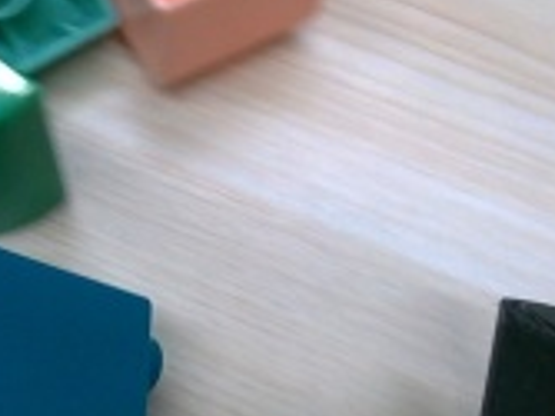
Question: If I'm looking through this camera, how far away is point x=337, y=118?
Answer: Point x=337, y=118 sits about 133 millimeters away.

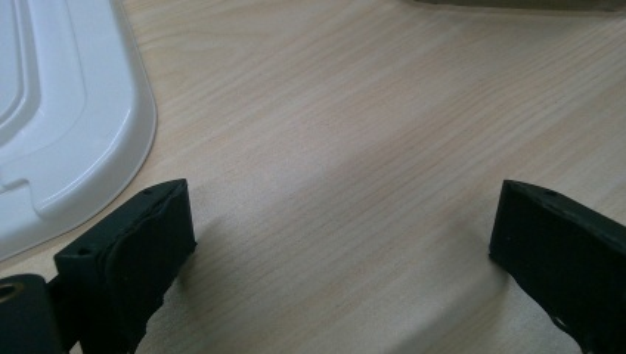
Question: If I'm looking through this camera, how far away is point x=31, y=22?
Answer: Point x=31, y=22 sits about 137 millimeters away.

